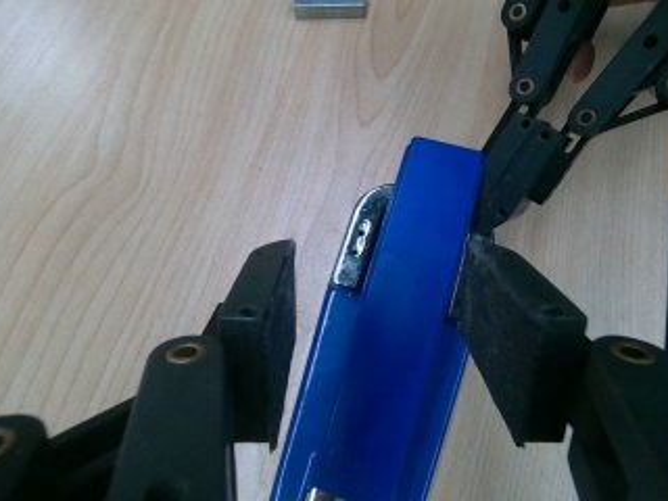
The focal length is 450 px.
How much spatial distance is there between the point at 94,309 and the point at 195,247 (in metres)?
0.048

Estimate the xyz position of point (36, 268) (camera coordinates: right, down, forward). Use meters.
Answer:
(-0.128, 0.008, 0.193)

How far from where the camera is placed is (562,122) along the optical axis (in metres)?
0.201

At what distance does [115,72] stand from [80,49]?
0.028 m

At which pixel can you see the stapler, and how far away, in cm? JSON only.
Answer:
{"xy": [391, 345], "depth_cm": 12.2}

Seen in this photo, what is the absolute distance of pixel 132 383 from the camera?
17.4cm

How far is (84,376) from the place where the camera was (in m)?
0.176

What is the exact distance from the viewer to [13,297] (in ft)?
0.622

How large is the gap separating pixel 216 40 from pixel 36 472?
0.737 feet

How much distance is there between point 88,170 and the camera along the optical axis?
0.686ft

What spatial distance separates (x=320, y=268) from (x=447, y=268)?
0.248 ft

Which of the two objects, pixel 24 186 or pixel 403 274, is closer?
pixel 403 274

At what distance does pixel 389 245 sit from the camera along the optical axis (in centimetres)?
12.4

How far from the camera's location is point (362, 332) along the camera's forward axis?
0.408 ft

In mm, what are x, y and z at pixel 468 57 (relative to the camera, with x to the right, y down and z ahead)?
(65, -93, 217)

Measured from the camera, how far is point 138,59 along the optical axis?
0.230m

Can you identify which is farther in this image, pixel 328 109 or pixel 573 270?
pixel 328 109

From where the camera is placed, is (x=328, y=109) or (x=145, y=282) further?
(x=328, y=109)
